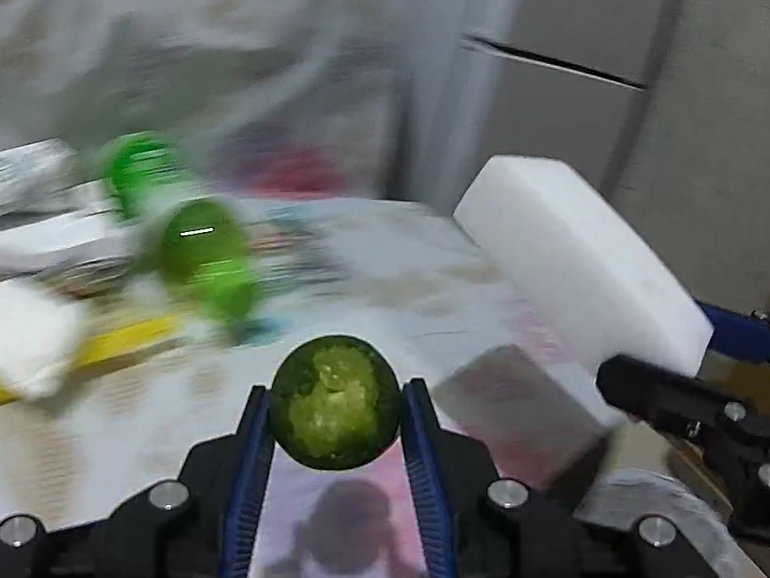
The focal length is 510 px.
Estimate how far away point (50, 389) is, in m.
0.194
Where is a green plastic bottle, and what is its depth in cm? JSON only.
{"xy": [197, 242], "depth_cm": 28.1}
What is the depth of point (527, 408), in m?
0.263
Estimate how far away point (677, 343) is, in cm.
13.6
